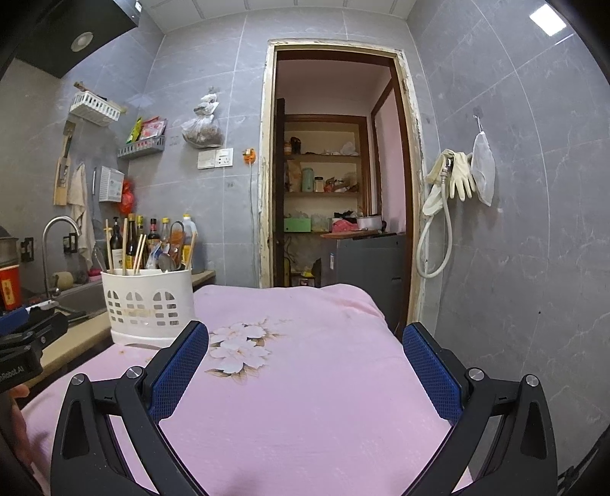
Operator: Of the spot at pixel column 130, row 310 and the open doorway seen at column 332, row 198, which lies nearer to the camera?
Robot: The spot at pixel column 130, row 310
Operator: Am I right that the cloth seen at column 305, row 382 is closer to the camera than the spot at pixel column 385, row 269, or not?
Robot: Yes
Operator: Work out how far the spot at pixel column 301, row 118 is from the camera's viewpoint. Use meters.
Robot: 2.067 m
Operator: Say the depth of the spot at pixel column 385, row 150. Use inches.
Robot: 69.2 in
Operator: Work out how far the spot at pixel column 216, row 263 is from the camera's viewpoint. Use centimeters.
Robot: 99.3 cm
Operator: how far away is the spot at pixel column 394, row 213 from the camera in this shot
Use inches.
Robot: 67.3 in
